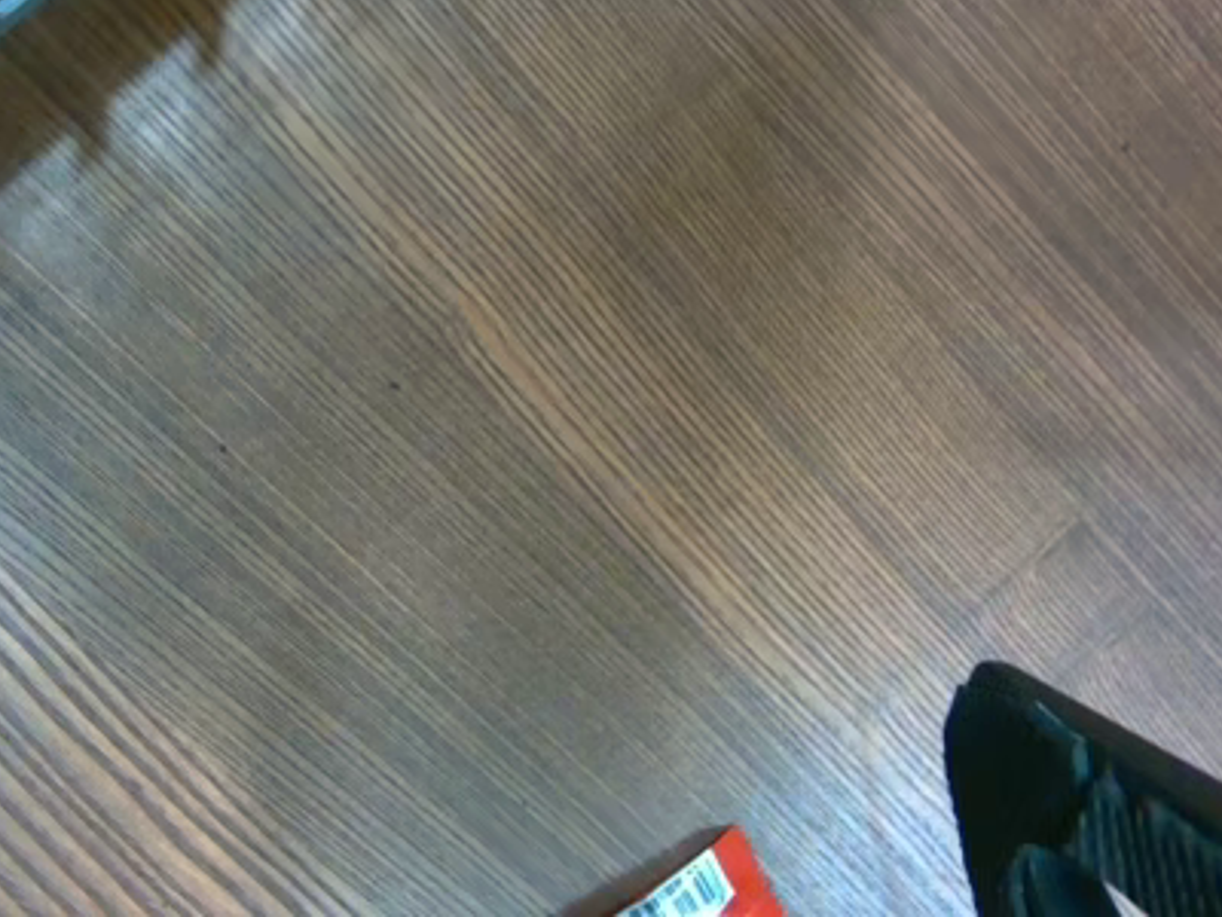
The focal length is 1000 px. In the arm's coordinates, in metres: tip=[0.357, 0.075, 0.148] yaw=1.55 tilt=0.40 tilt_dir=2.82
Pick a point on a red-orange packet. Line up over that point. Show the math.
Red-orange packet: at (725, 860)
Spot straight below the gripper: (383, 453)
Error right in the image ≈ 0.094 m
Error up in the image ≈ -0.115 m
Image right, in the arm's axes = (cos(yaw), sin(yaw)) = (cos(1.55), sin(1.55)) = (0.021, 1.000)
Image up, in the arm's axes = (-sin(yaw), cos(yaw)) = (-1.000, 0.021)
Move = error right × image right + error up × image up = 0.094 × (0.021, 1.000) + (-0.115) × (-1.000, 0.021) = (0.117, 0.092) m
New position = tip + move = (0.357, 0.075) + (0.117, 0.092) = (0.474, 0.167) m
Distance to move = √(0.117² + 0.092²) = 0.149 m
Lined up before moving (within 0.02 m)? 0.149 ≥ 0.02, so no
